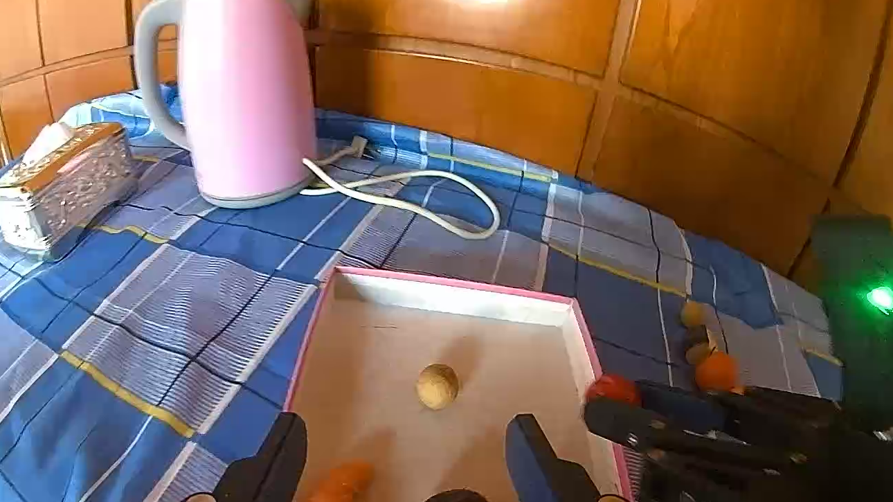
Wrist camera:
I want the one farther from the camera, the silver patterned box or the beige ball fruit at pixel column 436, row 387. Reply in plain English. The silver patterned box is further.
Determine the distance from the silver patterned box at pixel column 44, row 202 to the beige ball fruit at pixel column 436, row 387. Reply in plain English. My estimate is 0.422 m.
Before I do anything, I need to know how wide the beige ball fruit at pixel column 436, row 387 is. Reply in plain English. Roughly 0.027 m.
